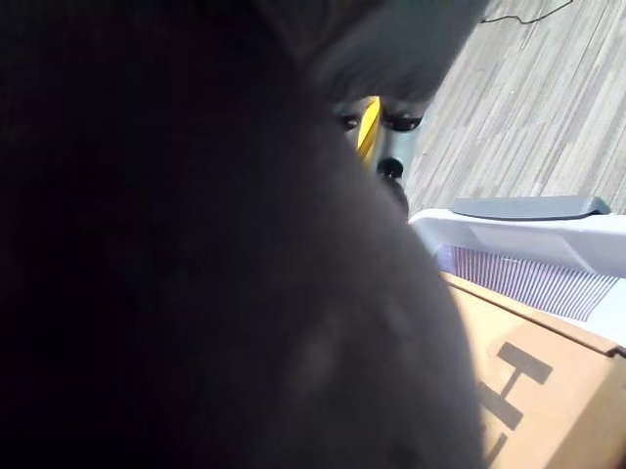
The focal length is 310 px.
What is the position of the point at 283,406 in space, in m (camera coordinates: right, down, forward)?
(-0.003, 0.033, 0.064)

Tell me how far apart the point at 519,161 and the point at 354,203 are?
1.248 meters

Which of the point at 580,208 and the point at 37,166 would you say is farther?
the point at 580,208

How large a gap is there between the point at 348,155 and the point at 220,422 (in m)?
0.066

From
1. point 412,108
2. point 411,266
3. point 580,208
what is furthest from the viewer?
point 580,208

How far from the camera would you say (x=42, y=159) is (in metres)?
0.064

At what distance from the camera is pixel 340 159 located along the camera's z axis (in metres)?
0.072

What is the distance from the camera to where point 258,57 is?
60 millimetres

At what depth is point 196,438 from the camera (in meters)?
0.062

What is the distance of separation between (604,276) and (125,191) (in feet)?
1.240

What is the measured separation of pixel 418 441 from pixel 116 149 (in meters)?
0.082

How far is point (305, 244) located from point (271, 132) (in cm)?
2.3

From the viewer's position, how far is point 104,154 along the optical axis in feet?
0.199

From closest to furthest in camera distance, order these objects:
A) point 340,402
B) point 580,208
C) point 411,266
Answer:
1. point 340,402
2. point 411,266
3. point 580,208

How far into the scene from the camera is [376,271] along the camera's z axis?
0.226 ft

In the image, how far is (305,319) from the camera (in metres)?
0.057

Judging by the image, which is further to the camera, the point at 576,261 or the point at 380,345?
the point at 576,261

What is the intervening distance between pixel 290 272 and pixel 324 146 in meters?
0.031

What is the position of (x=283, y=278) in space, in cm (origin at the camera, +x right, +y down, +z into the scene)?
(-0.3, 0.5, 5.6)

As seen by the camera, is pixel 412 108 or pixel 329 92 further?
pixel 412 108

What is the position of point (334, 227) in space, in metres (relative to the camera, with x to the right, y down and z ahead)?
(0.008, -0.005, 0.064)

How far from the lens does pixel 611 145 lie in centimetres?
78.1

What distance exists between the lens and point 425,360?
0.071 metres
